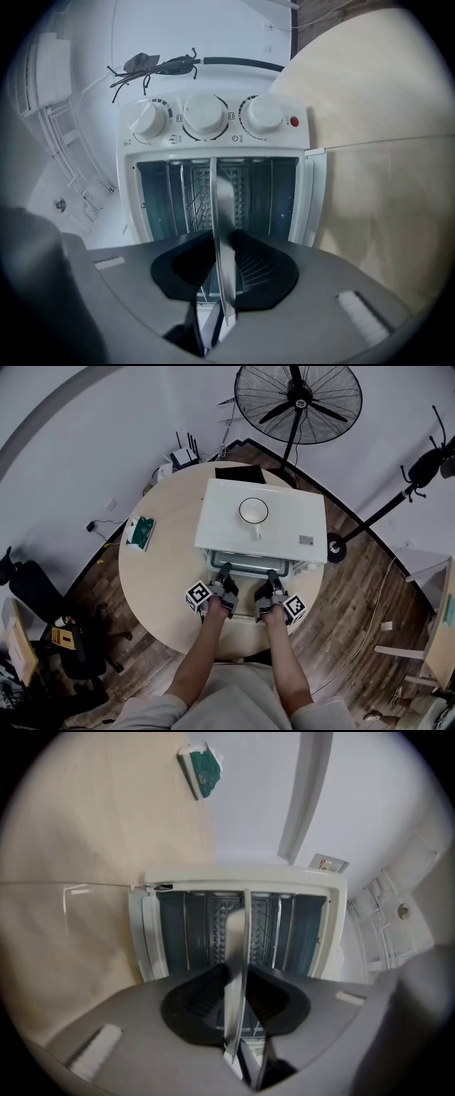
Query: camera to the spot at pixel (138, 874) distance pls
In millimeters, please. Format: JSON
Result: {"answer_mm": 119}
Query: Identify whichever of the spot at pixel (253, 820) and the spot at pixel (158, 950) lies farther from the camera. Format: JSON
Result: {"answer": "spot at pixel (253, 820)"}
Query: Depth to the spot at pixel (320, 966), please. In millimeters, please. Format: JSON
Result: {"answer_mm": 109}
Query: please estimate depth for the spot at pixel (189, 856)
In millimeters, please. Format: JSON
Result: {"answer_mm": 269}
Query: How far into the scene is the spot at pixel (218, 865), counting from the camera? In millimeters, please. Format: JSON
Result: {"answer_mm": 101}
